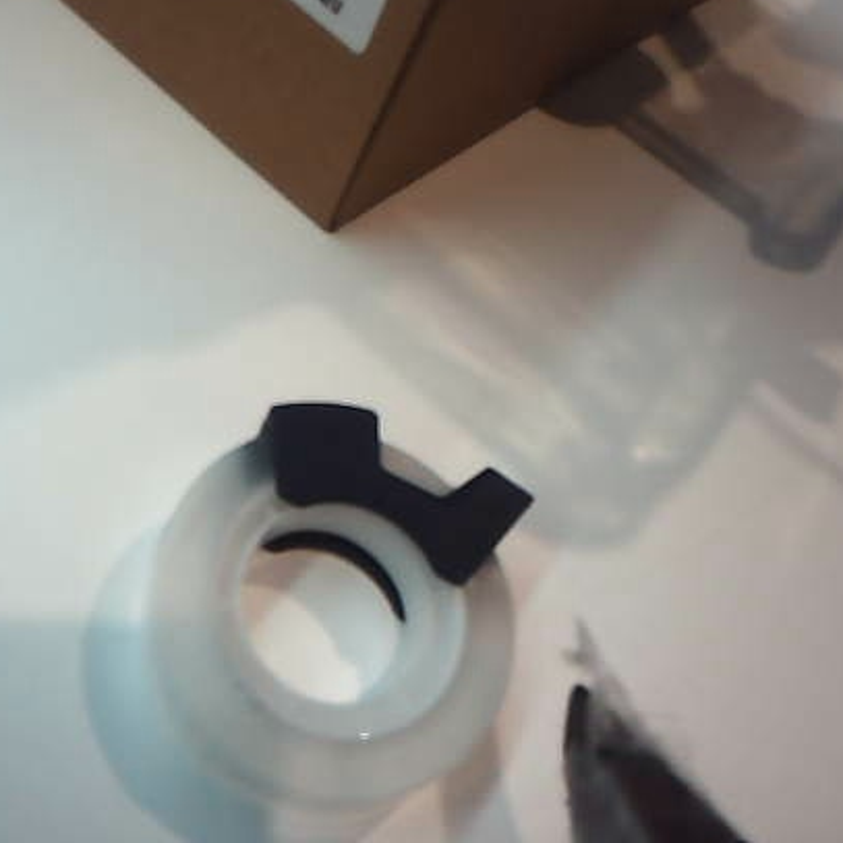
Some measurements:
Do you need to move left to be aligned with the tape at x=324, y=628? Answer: no
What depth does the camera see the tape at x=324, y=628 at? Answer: Roughly 5.3 inches from the viewpoint.
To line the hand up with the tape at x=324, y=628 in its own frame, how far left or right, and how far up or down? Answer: Move 0.5 inches to the right and 0.8 inches down.
